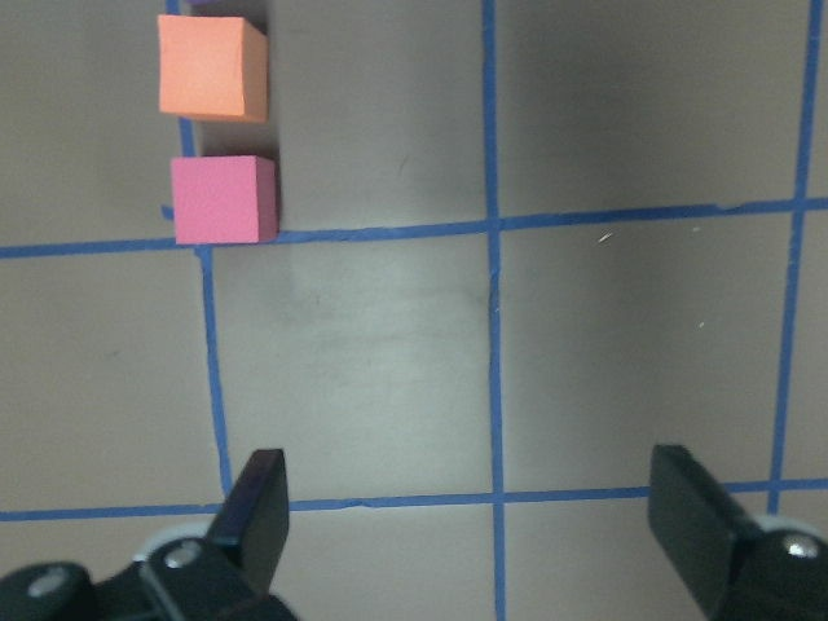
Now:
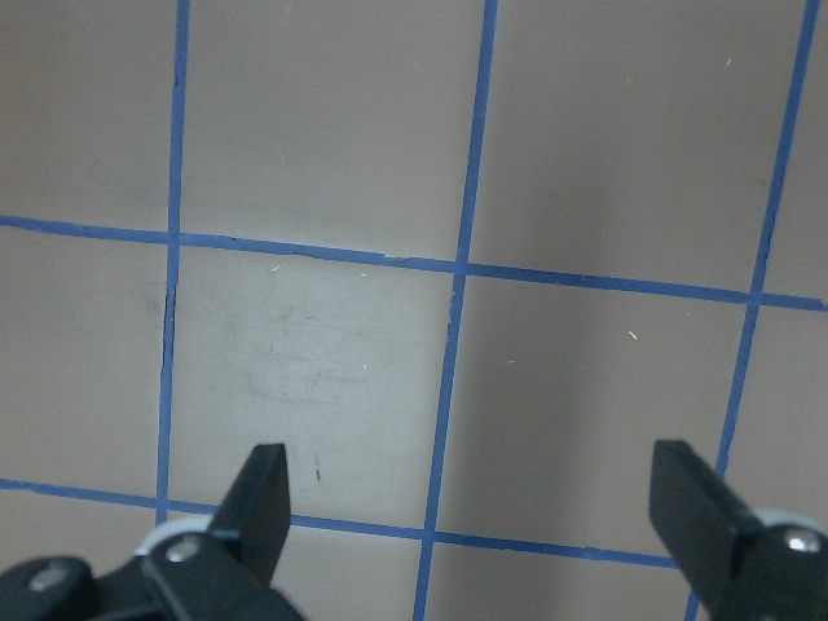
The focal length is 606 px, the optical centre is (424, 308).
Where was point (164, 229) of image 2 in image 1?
[483, 217]
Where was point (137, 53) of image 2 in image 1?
[439, 35]
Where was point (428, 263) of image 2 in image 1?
[763, 208]
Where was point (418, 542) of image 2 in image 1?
[763, 494]
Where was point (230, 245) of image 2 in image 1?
[553, 222]
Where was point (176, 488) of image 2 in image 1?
[511, 480]
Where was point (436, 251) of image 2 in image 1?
[772, 192]
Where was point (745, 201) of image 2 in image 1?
out of view
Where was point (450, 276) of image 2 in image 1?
[788, 215]
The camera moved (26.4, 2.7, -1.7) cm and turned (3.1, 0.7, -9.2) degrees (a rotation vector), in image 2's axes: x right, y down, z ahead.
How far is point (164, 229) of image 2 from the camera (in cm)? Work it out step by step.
Match in image 1: (483, 217)
Lens distortion: small
With the camera's turn undone = (483, 217) rotated by (-3.1, -0.7, 9.2) degrees = (486, 260)
Shift in x = 486 - 164 = 322 px
Pixels from centre = 486 - 424 = 62 px
Depth = (focal length * move right - pixels from centre * move ahead) / shift = (606 * 26.4 - 62 * (-1.7)) / 322 = (15998.4 - (-105.4)) / 322 = 16103.8 / 322 = 50.0 cm
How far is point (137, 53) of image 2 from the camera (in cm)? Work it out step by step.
Match in image 1: (439, 35)
Lens distortion: small
With the camera's turn undone = (439, 35) rotated by (-3.1, -0.7, 9.2) degrees = (471, 79)
Shift in x = 471 - 137 = 334 px
Pixels from centre = 471 - 424 = 47 px
Depth = (focal length * move right - pixels from centre * move ahead) / shift = (606 * 26.4 - 47 * (-1.7)) / 334 = (15998.4 - (-79.9)) / 334 = 16078.3 / 334 = 48.1 cm
